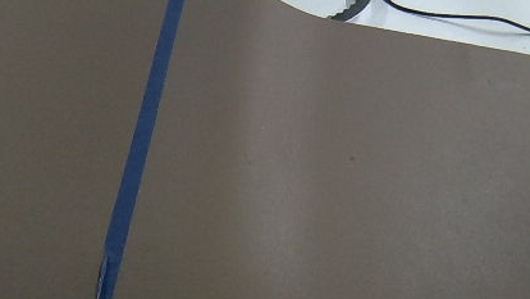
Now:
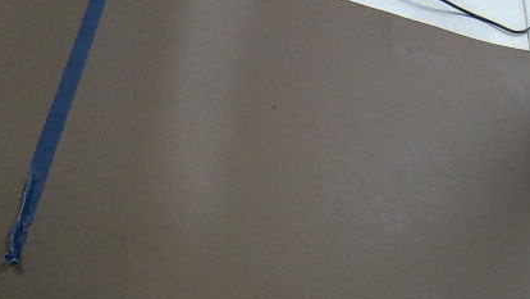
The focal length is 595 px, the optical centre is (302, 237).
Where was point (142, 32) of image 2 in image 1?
[207, 94]
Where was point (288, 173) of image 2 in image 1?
[375, 230]
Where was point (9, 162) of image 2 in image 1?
[82, 246]
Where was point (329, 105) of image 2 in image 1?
[410, 150]
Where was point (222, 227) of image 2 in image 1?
[309, 297]
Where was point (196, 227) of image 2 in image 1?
out of view
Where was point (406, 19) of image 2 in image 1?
[481, 49]
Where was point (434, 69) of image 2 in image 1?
[519, 99]
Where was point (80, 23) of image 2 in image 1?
[143, 92]
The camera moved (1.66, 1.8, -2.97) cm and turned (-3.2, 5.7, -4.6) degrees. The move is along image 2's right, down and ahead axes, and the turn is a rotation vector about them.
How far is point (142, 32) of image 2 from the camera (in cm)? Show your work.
Match in image 1: (207, 94)
Lens distortion: small
With the camera's turn undone = (207, 94) rotated by (3.2, -5.7, 4.6) degrees = (157, 45)
Parallax in x = 157 - 142 = 15 px
Pixels from centre = 157 - 302 = -145 px
Depth = (focal length * move right - pixels from centre * move ahead) / parallax = (595 * 1.66 - (-145) * (-2.97)) / 15 = (987.7 - 430.65) / 15 = 557.05 / 15 = 37.1 cm
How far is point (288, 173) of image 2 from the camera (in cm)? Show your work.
Match in image 1: (375, 230)
Lens distortion: small
With the camera's turn undone = (375, 230) rotated by (3.2, -5.7, 4.6) degrees = (317, 200)
Parallax in x = 317 - 288 = 29 px
Pixels from centre = 317 - 302 = 15 px
Depth = (focal length * move right - pixels from centre * move ahead) / parallax = (595 * 1.66 - 15 * (-2.97)) / 29 = (987.7 - (-44.55)) / 29 = 1032.25 / 29 = 35.6 cm
